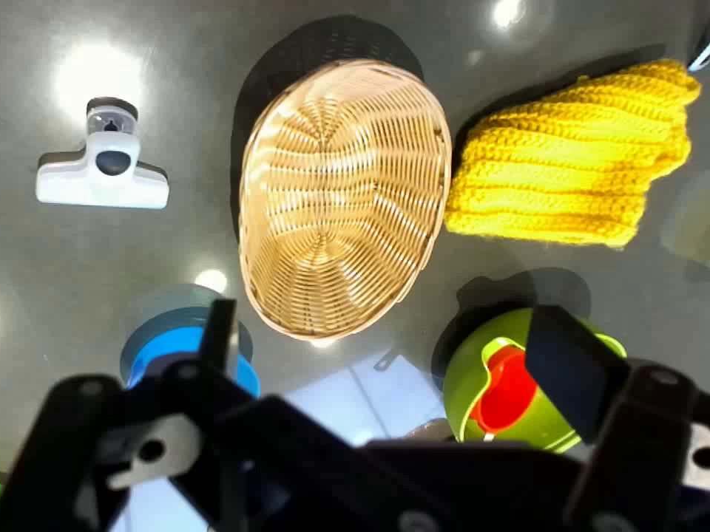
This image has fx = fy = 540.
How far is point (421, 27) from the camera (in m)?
0.39
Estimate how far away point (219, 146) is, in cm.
39.6
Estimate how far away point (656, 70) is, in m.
0.42
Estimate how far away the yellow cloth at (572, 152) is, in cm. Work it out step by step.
Actual size ≈ 13.7 cm
Opposite edges: (564, 244), (580, 75)
Apparent size = √((580 − 564)² + (244 − 75)²) = 170 px
Distance = focal length × actual size / apparent size = 540 × 13.7 / 170 = 43.5 cm
